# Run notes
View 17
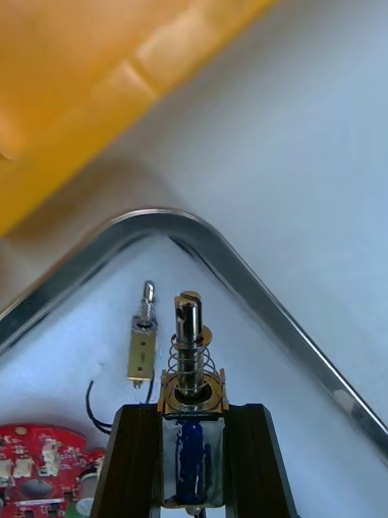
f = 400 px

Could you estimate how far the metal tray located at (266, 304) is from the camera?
0.192m

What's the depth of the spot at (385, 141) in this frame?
0.201m

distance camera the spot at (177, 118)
0.188m

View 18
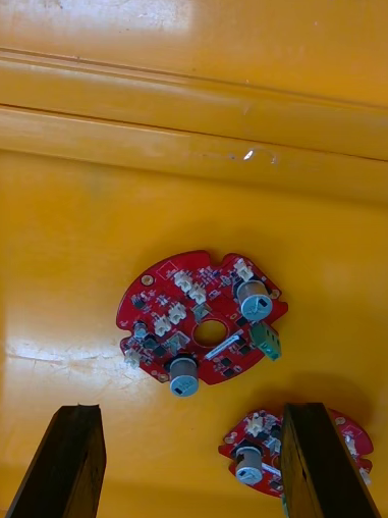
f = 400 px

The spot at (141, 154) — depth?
0.138m

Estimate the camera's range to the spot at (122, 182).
0.205m

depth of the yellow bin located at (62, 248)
0.220m

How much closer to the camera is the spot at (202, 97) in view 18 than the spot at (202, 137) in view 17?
0.062m

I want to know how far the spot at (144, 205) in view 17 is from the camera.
0.201m

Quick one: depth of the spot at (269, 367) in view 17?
0.239m

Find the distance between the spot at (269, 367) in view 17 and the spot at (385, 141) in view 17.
0.140m

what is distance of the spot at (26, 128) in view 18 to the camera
0.137m

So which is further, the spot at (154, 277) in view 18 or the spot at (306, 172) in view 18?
the spot at (154, 277) in view 18

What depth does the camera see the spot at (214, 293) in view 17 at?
0.218m

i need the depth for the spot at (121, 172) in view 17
0.194m

